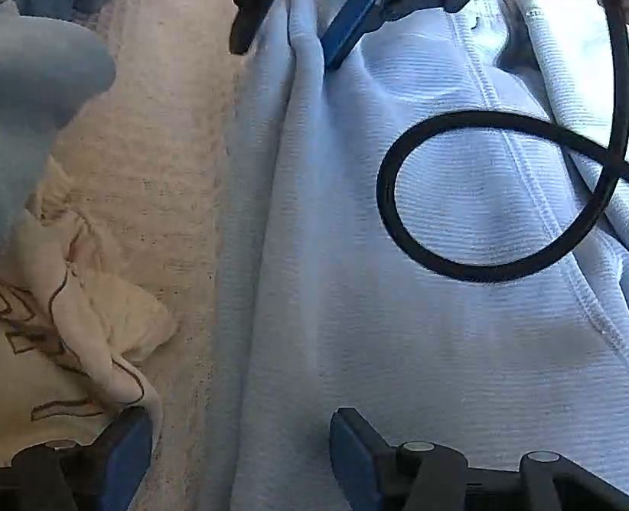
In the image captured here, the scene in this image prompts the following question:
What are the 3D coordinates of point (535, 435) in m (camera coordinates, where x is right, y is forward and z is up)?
(0.069, 0.160, -0.053)

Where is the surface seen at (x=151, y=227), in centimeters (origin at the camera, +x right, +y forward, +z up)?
(-5.6, 19.0, 1.0)

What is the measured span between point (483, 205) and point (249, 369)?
11.5 cm

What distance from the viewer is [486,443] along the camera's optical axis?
6.17 inches

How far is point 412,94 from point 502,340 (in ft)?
0.40

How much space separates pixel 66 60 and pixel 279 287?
88 millimetres

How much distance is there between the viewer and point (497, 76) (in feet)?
0.92

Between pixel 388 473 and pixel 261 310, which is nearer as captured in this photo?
pixel 388 473

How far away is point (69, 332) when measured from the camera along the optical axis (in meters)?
0.12

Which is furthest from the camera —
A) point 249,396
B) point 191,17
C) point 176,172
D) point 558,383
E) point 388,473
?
point 191,17

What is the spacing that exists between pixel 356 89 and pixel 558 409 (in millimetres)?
146

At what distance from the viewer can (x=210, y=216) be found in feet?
0.66

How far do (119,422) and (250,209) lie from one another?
102mm

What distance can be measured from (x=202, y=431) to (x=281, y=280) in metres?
0.05

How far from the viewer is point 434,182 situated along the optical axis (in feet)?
0.72

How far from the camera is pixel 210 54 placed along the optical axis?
270 millimetres

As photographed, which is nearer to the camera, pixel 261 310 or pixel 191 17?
pixel 261 310

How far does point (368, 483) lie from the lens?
0.335 ft

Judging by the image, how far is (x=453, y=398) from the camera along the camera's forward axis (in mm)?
165

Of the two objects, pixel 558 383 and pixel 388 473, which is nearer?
pixel 388 473

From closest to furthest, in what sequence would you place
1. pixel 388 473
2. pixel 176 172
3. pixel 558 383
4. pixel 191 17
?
pixel 388 473, pixel 558 383, pixel 176 172, pixel 191 17

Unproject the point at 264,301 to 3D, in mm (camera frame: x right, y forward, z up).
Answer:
(-15, 166, -13)

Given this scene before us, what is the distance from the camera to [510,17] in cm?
30.6
